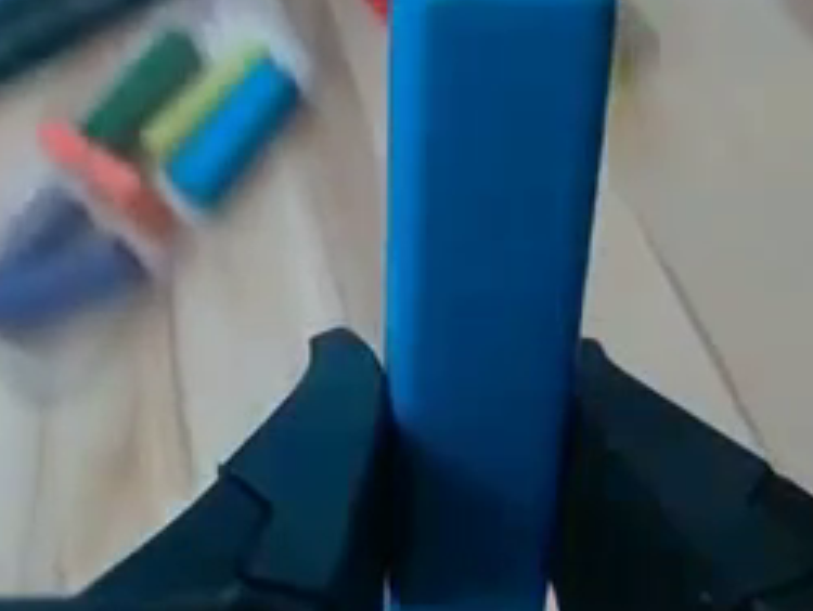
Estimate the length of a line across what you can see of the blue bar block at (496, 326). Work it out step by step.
True size ≈ 1.4 cm
Endpoints: (388, 324), (577, 328)
Size in pixels = sqrt((577 - 388)^2 + (328 - 324)^2) = 189 px
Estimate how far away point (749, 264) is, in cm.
37.5
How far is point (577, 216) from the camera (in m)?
0.076
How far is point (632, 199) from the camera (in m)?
0.412
